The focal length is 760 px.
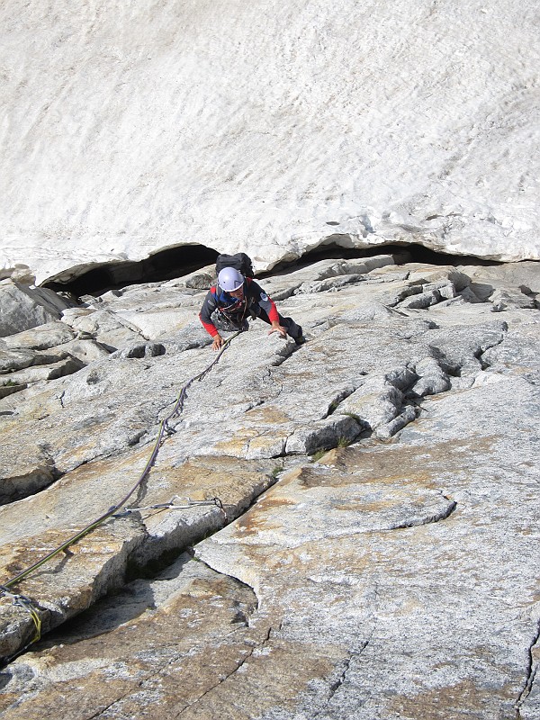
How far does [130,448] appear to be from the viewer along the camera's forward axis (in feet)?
29.3

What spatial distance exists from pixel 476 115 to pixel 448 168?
1.88 metres

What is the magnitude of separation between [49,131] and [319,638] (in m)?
22.4

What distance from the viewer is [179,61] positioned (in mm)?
23266

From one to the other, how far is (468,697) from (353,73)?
790 inches

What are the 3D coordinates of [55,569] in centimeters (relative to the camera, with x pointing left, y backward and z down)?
(157, -559, 153)

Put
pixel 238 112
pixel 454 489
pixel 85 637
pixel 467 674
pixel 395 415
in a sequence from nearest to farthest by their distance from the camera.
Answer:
pixel 467 674
pixel 85 637
pixel 454 489
pixel 395 415
pixel 238 112

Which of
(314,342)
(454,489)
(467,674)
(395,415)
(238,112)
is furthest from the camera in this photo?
(238,112)

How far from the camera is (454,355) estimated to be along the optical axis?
10062 millimetres

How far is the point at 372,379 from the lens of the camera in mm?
9102

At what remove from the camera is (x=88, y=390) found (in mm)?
11492

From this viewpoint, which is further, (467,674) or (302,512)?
(302,512)

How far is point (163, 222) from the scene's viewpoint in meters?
20.9

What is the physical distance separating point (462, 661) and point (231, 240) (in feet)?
52.8

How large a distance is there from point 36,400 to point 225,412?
13.3ft

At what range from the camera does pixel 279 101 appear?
2178cm

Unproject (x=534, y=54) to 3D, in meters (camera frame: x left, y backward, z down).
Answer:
(-7.10, -20.50, -8.21)

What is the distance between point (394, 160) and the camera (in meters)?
19.9

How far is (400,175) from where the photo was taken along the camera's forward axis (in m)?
19.6

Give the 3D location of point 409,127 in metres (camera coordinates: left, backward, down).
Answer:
(-3.71, -20.34, -6.20)

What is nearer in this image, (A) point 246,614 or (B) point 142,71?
(A) point 246,614

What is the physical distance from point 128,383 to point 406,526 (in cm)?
630

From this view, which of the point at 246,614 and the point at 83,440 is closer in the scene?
the point at 246,614
